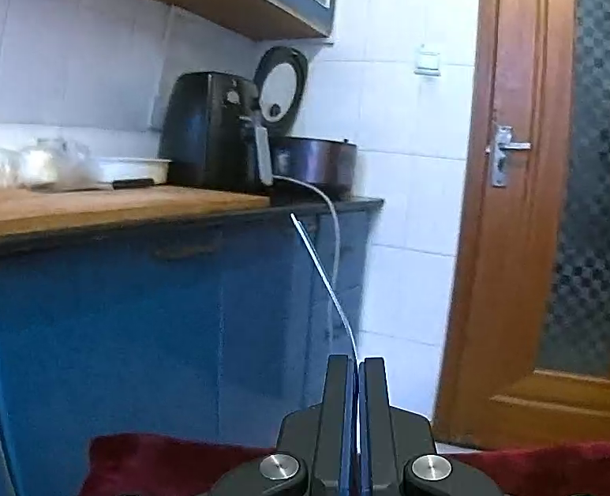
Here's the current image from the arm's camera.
Let me know the depth of the spot at column 39, row 319. Use a full sentence.
Answer:
The range from the camera to the spot at column 39, row 319 is 53.3 cm.
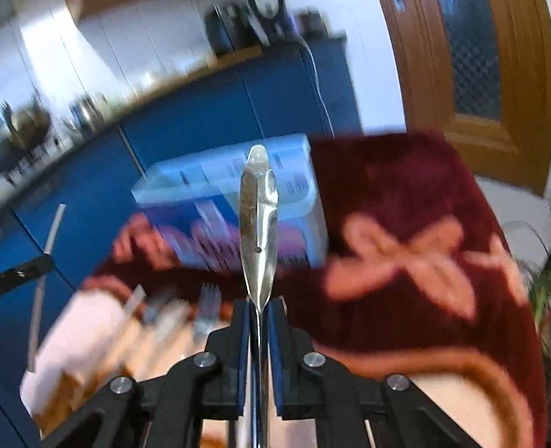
Let me know the depth of the spot at column 25, row 303. Use a full sentence.
Answer:
The range from the camera to the spot at column 25, row 303 is 51.0 cm.
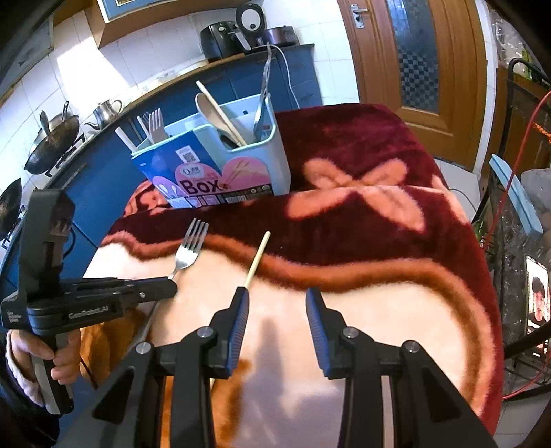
Let me know the depth of the spot at column 434, row 104. Use a full sentence.
Answer:
The range from the camera to the spot at column 434, row 104 is 81.1 cm.
